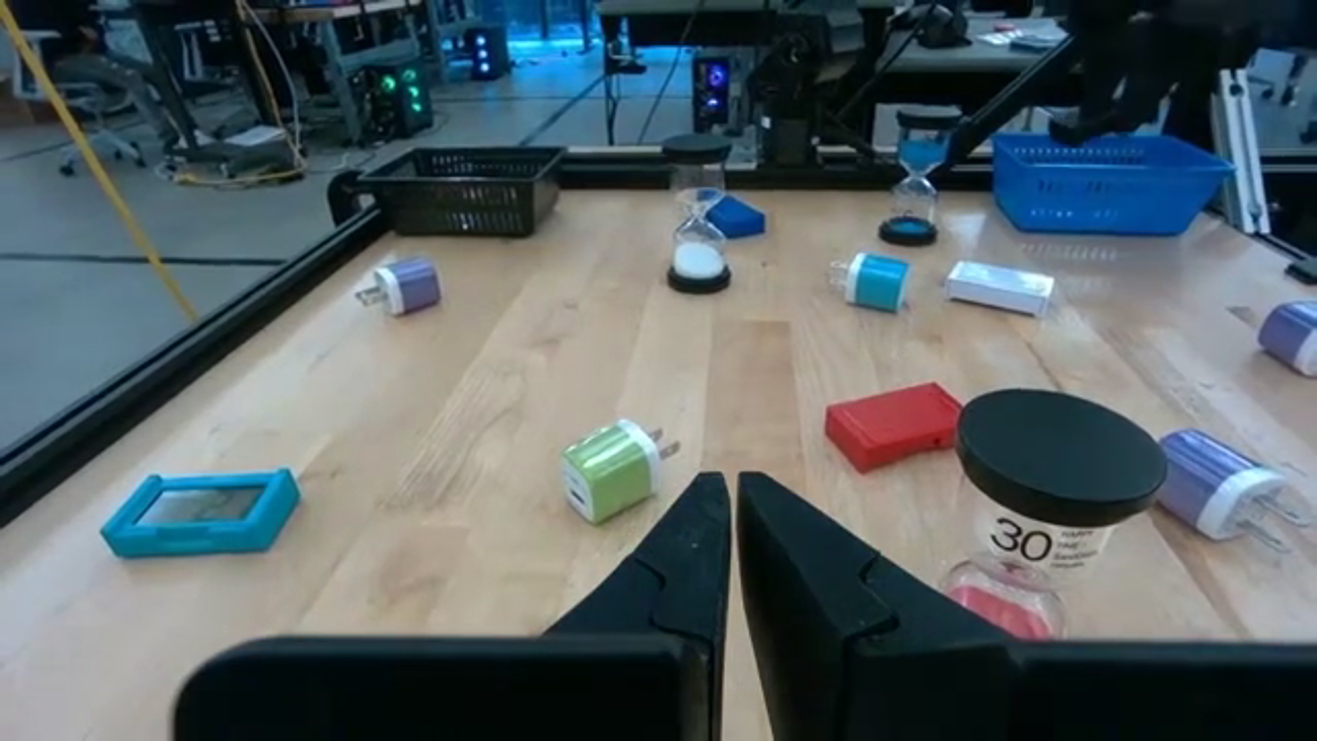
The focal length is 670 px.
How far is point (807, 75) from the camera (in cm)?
60.3
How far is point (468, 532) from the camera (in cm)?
27.8
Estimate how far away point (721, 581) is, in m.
0.070
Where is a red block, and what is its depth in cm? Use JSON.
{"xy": [890, 425], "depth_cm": 30.6}
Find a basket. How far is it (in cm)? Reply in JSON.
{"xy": [1126, 184], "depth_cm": 50.3}
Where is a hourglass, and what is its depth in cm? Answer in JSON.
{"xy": [927, 122], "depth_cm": 49.4}
